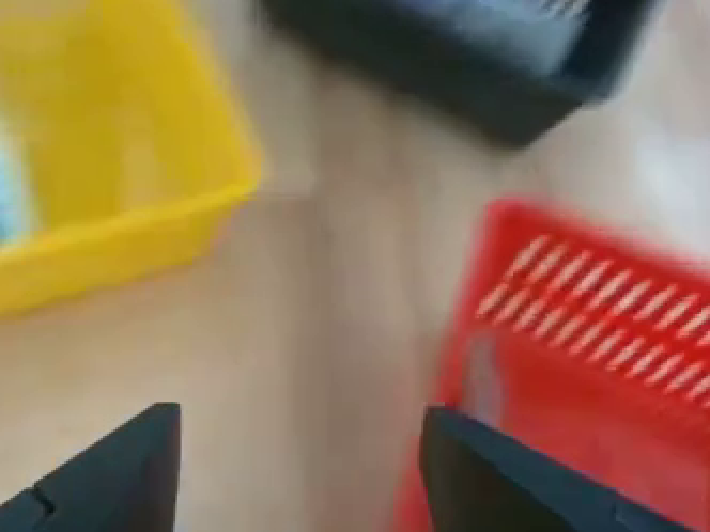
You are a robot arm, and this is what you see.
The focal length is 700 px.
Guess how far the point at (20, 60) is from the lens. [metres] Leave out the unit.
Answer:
0.27
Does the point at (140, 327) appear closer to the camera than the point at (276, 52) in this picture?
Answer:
Yes
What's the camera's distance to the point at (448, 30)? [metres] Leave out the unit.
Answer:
0.26
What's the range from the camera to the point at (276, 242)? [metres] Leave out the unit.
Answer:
0.26
